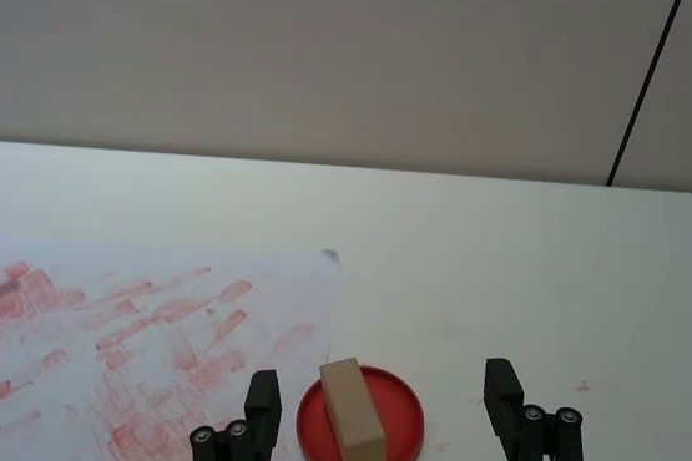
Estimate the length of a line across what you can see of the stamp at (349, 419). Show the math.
True size ≈ 1.9 cm
Edge pixels: (332, 425), (376, 412)
Size in pixels = √((376 - 332)² + (425 - 412)²) = 46 px
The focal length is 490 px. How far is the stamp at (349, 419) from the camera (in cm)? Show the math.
Depth = focal length × true size / size in pixels = 490 × 1.9 / 46 = 20.2 cm
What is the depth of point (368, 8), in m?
0.376
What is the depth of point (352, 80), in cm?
41.2
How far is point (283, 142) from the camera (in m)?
0.449
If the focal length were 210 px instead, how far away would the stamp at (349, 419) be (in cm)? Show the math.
Depth = focal length × true size / size in pixels = 210 × 1.9 / 46 = 8.7 cm
